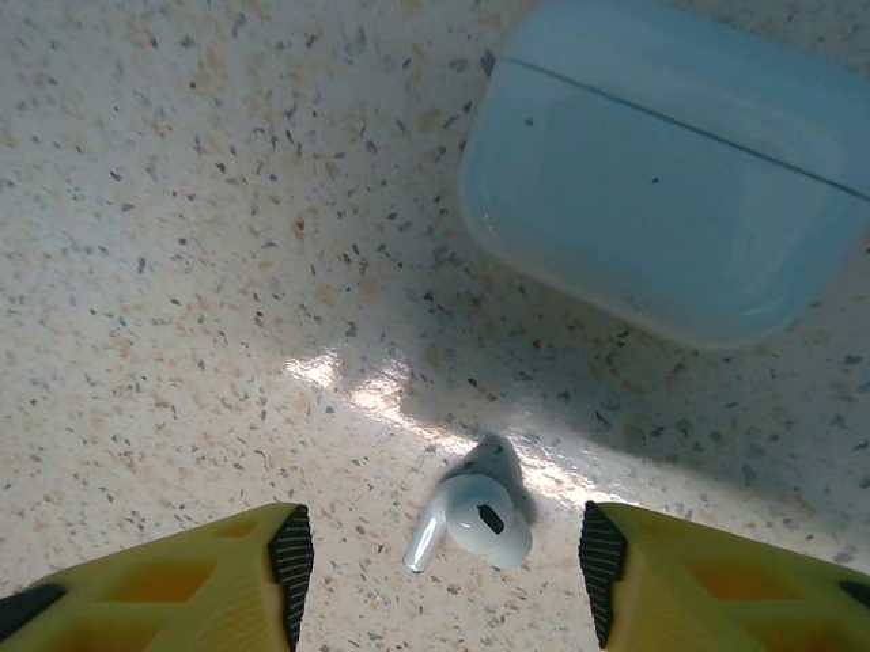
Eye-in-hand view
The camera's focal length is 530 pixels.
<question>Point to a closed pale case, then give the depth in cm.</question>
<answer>(666, 177), 7.5 cm</answer>
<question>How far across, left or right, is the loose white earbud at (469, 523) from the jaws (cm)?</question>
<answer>right by 0.5 cm</answer>
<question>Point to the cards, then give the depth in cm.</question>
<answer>I can't find the cards in this picture.</answer>
